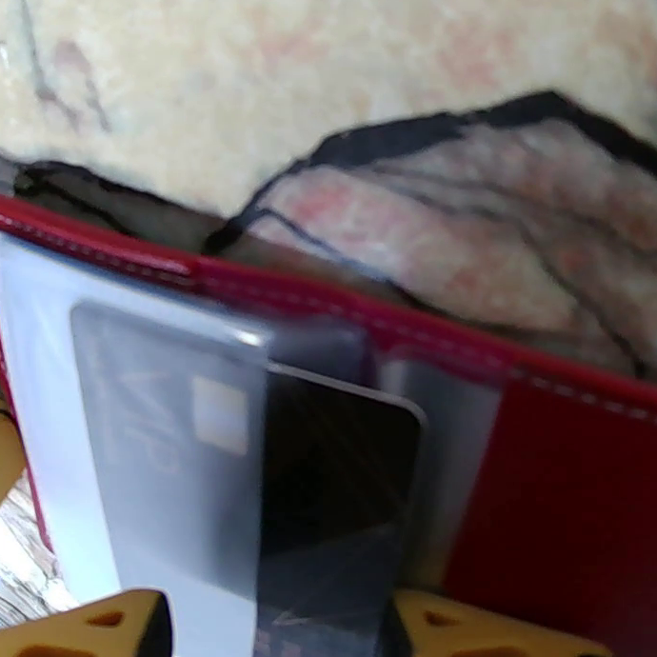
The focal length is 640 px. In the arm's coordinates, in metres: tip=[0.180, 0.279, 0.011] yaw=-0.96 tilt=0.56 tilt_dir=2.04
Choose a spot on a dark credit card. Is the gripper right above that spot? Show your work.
Dark credit card: at (340, 511)
Where the gripper would land: (295, 565)
Gap right in the image ≈ 0.007 m
Gap up in the image ≈ 0.015 m
Image right, in the arm's axes = (cos(yaw), sin(yaw)) = (cos(-0.96), sin(-0.96)) = (0.574, -0.819)
Image up, in the arm's axes = (-sin(yaw), cos(yaw)) = (0.819, 0.574)
Move = gap right × image right + gap up × image up = 0.007 × (0.574, -0.819) + 0.015 × (0.819, 0.574) = (0.016, 0.003) m
Target = tip + move = (0.180, 0.279) + (0.016, 0.003) = (0.196, 0.282) m
Length of the move = √(0.016² + 0.003²) = 0.016 m
Lined up (within 0.02 m)? 0.016 < 0.02, so yes
